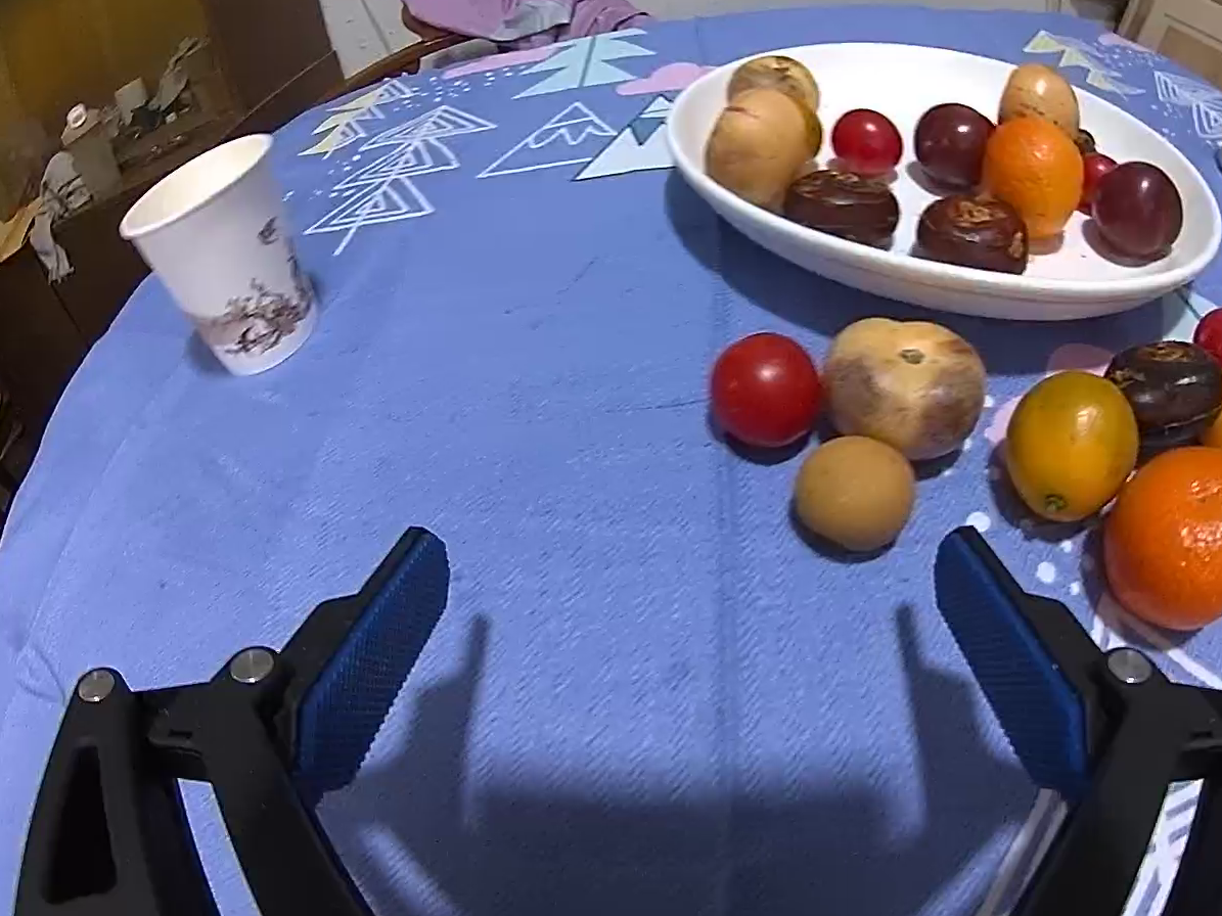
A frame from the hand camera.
1. After turning the printed photo 180 degrees, which side of the small tan ball seen at (854, 491) is the paper cup seen at (225, 254) on, left or right? Format: JSON
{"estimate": "right"}
2. Imagine walking toward the camera from a point far beyond both objects along its line of sight. Which would you reach second, the red tomato seen at (764, 388) or the orange seen at (1186, 537)? Format: JSON
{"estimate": "the orange"}
3. Suppose the small tan ball seen at (854, 491) got nudged directly toward the paper cup seen at (225, 254). Would it move to the left or right in the image? Format: JSON
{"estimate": "left"}
4. If this image loads line by line from the bottom up, which of the yellow citrus seen at (1071, 445) or the paper cup seen at (225, 254) appears on screen first? Format: JSON
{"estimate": "the yellow citrus"}
5. Between the dark brown fruit seen at (1166, 386) and the large tan fruit seen at (905, 386), which would min() with key set to pixel x return, the dark brown fruit seen at (1166, 386) or the large tan fruit seen at (905, 386)? Format: JSON
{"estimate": "the large tan fruit"}
